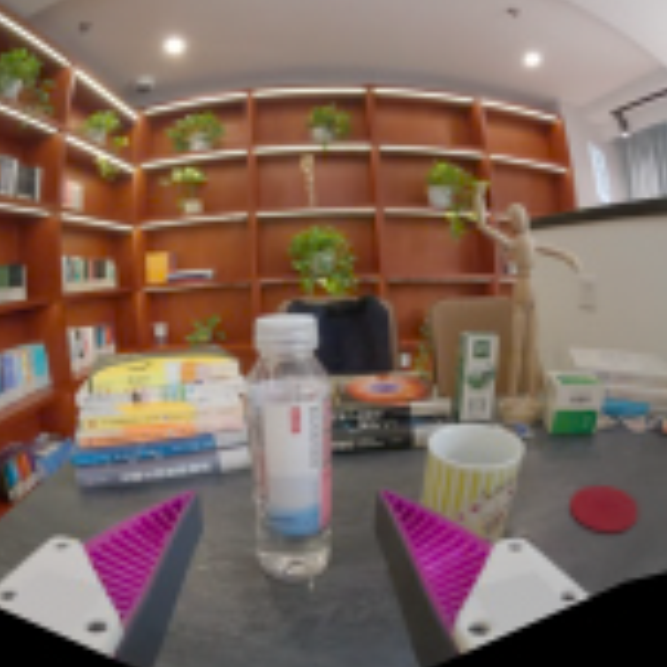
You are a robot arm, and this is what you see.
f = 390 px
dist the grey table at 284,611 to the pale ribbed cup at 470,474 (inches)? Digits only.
6.1
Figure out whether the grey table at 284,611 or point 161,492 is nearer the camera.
grey table at 284,611
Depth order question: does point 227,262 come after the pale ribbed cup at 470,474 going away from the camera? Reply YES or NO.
YES
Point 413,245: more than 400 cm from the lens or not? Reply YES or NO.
NO
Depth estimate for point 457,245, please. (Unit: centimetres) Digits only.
248.2
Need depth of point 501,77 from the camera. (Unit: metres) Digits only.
2.083
